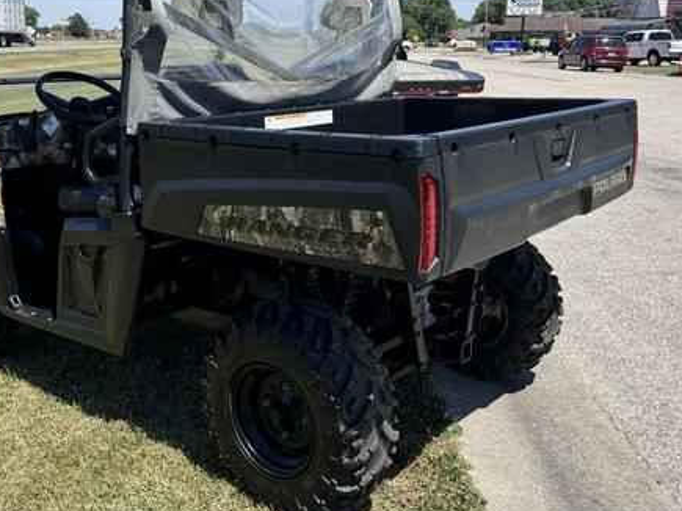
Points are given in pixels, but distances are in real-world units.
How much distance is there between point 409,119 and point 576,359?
1621 mm

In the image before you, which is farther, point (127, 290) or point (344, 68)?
point (344, 68)

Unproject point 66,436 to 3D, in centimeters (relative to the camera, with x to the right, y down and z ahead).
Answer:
(-124, 82, 372)

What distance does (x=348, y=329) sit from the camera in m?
2.97

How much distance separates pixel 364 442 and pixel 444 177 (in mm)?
987

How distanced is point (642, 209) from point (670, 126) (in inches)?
304

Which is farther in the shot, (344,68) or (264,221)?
(344,68)

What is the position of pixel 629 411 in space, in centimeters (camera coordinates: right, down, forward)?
(137, 74, 411)

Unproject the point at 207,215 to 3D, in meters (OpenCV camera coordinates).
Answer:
(-0.48, -0.14, 3.00)

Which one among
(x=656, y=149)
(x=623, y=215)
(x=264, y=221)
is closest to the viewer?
(x=264, y=221)

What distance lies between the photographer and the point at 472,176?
8.76 feet

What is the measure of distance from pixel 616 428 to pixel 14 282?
2991 mm

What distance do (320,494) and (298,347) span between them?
1.76 ft

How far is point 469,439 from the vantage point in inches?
150

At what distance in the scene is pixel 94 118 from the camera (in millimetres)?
4091

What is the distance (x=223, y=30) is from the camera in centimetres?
358

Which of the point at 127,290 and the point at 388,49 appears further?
the point at 388,49

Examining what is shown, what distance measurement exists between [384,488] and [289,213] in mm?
1262

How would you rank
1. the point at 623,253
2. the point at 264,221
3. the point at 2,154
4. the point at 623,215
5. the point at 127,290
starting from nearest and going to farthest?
the point at 264,221 < the point at 127,290 < the point at 2,154 < the point at 623,253 < the point at 623,215

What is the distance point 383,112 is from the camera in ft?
15.0

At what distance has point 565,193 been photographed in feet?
10.6

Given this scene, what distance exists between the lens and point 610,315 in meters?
5.45

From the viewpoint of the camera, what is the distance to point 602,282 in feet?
20.3
